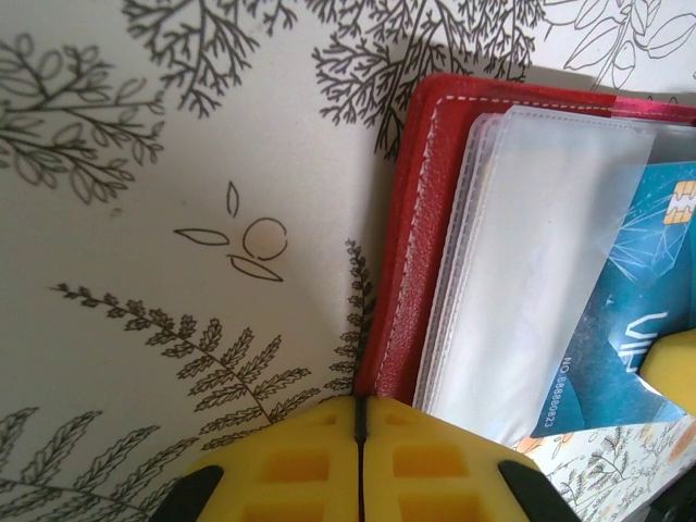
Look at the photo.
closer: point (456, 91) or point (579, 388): Point (456, 91).
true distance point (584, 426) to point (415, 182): 12 cm.
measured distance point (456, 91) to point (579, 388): 11 cm.
